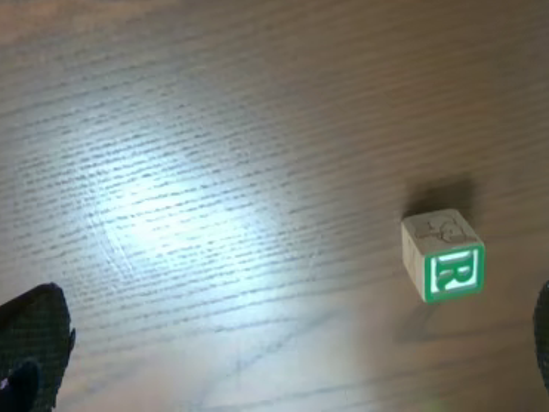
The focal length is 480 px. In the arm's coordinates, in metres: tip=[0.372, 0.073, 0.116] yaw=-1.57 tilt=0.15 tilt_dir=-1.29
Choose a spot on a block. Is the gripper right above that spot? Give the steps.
Block: at (443, 248)
Spot straight below the gripper: (251, 113)
Error right in the picture ≈ 0.086 m
Error up in the picture ≈ -0.061 m
Picture right, in the arm's axes = (cos(yaw), sin(yaw)) = (cos(-1.57), sin(-1.57)) = (0.001, -1.000)
Picture up, in the arm's axes = (-sin(yaw), cos(yaw)) = (1.000, 0.001)
Move = error right * picture right + error up * picture up = 0.086 * (0.001, -1.000) + (-0.061) * (1.000, 0.001) = (-0.061, -0.086) m
Goal = tip + move = (0.372, 0.073) + (-0.061, -0.086) = (0.311, -0.013) m
Length of the move = sqrt((-0.061)^2 + (-0.086)^2) = 0.105 m
Lined up (within 0.02 m)? 0.105 >= 0.02, so no
